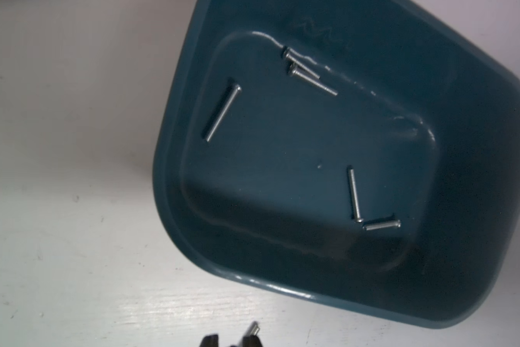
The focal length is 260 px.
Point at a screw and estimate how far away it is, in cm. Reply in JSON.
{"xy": [295, 72], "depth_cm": 19.4}
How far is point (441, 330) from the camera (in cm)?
26.8
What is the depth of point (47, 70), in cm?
16.0
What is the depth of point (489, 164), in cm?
20.1
